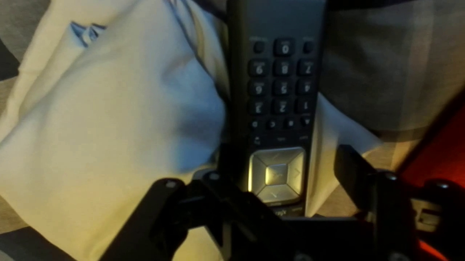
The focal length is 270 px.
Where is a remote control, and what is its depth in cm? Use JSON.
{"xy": [277, 26], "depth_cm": 12.8}
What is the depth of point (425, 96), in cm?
15.4
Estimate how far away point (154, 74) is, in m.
0.121
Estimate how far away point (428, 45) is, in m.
0.140
